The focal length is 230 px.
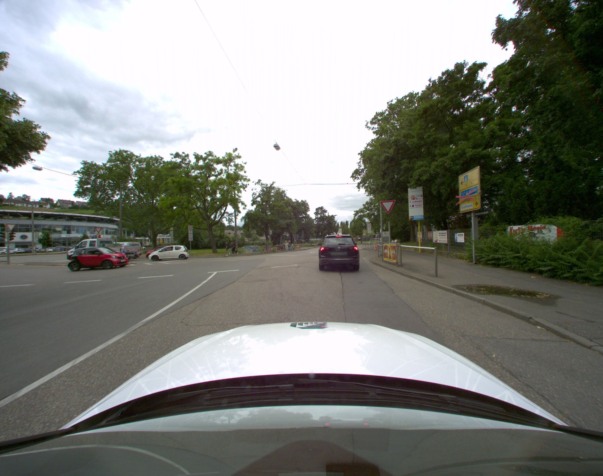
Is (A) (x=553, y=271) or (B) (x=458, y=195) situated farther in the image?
(B) (x=458, y=195)

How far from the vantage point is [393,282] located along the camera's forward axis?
7068 mm

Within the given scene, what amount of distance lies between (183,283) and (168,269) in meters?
5.99

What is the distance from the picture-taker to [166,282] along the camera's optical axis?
8.64 meters

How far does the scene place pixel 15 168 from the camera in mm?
7125

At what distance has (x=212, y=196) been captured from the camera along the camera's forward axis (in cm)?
3129

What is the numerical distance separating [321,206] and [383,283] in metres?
66.1

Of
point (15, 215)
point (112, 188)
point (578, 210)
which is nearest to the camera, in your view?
point (578, 210)

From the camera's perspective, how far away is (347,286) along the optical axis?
659cm

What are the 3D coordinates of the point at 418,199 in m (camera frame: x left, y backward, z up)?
(-8.66, -17.32, 2.85)

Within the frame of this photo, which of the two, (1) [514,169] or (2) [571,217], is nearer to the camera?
(2) [571,217]

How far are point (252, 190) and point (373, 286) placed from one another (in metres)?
34.4

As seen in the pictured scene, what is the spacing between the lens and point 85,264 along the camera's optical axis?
582 inches

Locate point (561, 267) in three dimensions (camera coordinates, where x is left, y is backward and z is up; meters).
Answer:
(-6.99, -6.18, -0.83)

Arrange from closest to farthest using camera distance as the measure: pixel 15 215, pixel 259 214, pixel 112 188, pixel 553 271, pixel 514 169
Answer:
pixel 553 271
pixel 514 169
pixel 259 214
pixel 112 188
pixel 15 215

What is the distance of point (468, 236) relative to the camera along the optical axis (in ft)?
34.8

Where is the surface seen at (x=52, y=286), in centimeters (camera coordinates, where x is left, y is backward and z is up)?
(1018, -907, -199)

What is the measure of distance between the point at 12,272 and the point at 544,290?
27.4m

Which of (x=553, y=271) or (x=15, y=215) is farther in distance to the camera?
(x=15, y=215)

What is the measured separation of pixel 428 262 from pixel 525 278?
4456mm

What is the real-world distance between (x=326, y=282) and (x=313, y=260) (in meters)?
7.35

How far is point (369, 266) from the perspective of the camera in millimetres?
10839

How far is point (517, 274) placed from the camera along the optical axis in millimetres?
7003
